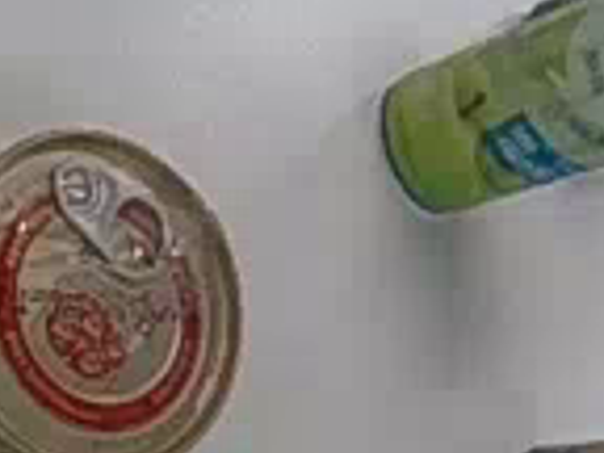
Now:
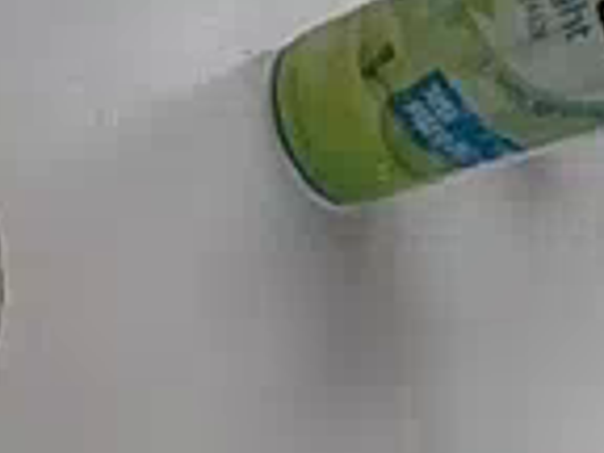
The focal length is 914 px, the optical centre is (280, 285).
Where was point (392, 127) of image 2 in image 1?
[484, 156]
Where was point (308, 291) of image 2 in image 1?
[417, 285]
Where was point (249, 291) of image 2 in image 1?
[375, 289]
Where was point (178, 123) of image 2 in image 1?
[317, 162]
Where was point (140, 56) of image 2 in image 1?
[288, 112]
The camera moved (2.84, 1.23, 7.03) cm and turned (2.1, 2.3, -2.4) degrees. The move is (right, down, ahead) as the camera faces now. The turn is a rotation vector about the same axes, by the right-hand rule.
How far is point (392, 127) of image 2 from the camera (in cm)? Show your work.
In image 1: (484, 156)
Lens distortion: small
Without the rotation = (484, 156) rotated by (-2.1, -2.3, 2.4) degrees = (449, 199)
Parallax in y = 199 - 127 = 72 px
Pixels from centre = 199 - 285 = -86 px
Depth = (focal length × move down - pixels from centre × move ahead) / parallax = (914 × 1.23 - (-86) × 7.03) / 72 = (1124.22 - (-604.58)) / 72 = 1728.8 / 72 = 24.0 cm
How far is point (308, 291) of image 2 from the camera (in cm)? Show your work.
In image 1: (417, 285)
Lens distortion: small
Without the rotation = (417, 285) rotated by (-2.1, -2.3, 2.4) degrees = (379, 323)
Parallax in x = 379 - 308 = 71 px
Pixels from centre = 379 - 280 = 99 px
Depth = (focal length × move right - pixels from centre × move ahead) / parallax = (914 × 2.84 - 99 × 7.03) / 71 = (2595.76 - 695.97) / 71 = 1899.79 / 71 = 26.8 cm
